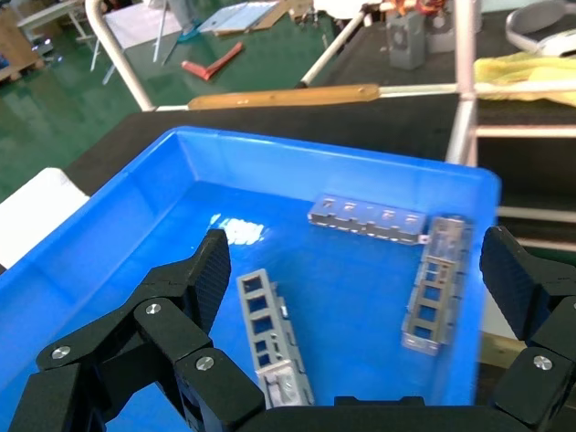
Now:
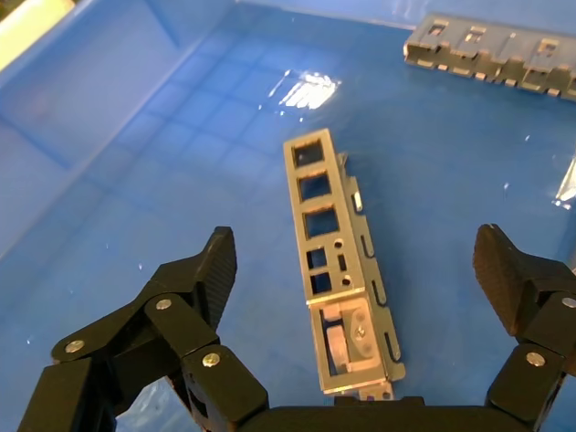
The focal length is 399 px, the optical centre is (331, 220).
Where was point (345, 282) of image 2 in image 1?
[278, 358]
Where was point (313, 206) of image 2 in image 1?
[257, 316]
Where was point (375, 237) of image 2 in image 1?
[296, 334]
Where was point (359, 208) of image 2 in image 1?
[285, 316]
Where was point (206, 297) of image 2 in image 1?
on the gripper
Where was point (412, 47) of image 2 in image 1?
[313, 215]
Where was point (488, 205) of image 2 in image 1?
[361, 308]
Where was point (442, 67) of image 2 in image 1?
[332, 226]
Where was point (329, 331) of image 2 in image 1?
[270, 387]
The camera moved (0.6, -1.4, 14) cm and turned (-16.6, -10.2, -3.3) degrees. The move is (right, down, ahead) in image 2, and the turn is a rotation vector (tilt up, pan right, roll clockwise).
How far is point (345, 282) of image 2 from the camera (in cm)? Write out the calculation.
In image 1: (278, 358)
Lens distortion: small
Corrected for the turn = (278, 358) rotated by (16.6, 10.2, 3.3) degrees = (347, 235)
Shift in y = 235 - 282 = -47 px
Pixels from centre = 235 - 220 = 15 px
Depth = (focal length * move down - pixels from centre * move ahead) / shift = (399 * (-1.4) - 15 * 14) / (-47) = (-558.6 - 210) / (-47) = -768.6 / (-47) = 16.4 cm
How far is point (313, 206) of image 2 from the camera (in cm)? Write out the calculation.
In image 1: (257, 316)
Lens distortion: small
Corrected for the turn = (257, 316) rotated by (16.6, 10.2, 3.3) degrees = (328, 196)
Shift in x = 328 - 313 = 15 px
Pixels from centre = 328 - 331 = -3 px
Depth = (focal length * move right - pixels from centre * move ahead) / shift = (399 * 0.6 - (-3) * 14) / 15 = (239.4 - (-42)) / 15 = 281.4 / 15 = 18.8 cm
